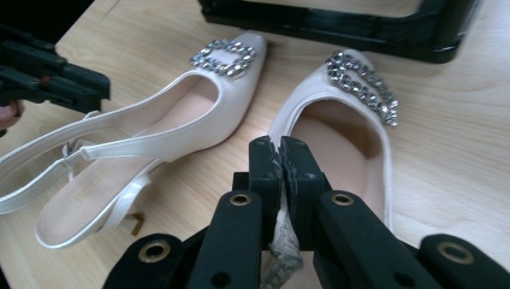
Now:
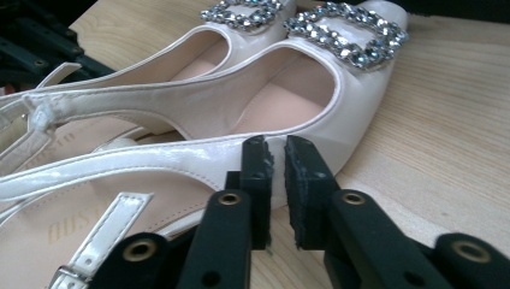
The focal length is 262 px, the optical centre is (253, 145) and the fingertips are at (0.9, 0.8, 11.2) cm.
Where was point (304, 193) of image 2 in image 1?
[295, 194]
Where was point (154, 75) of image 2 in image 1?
[153, 110]
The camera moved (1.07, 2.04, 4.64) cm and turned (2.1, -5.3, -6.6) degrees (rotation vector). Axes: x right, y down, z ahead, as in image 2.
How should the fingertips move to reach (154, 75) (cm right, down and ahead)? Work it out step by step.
Same point in image 1: (153, 110)
Lens distortion: small
With the camera's turn undone = (153, 110) rotated by (-2.1, 5.3, 6.6) degrees = (184, 111)
Shift in y = 111 - 75 = 36 px
Pixels from centre = 111 - 145 = -34 px
Depth = (focal length * move down - pixels from centre * move ahead) / shift = (262 * 2.04 - (-34) * 4.64) / 36 = (534.48 - (-157.76)) / 36 = 692.24 / 36 = 19.2 cm
Right of the camera = (x - centre x) * depth / focal length = (154 - 253) * 19.2 / 262 = -7.3 cm
Down from the camera = (y - centre y) * depth / focal length = (75 - 145) * 19.2 / 262 = -5.1 cm
From the fingertips = (right, down, depth) - fingertips = (-7.3, -5.1, 19.2) - (0.9, 0.8, 11.2) = (-8.2, -5.9, 8.0) cm
Between the fingers? no
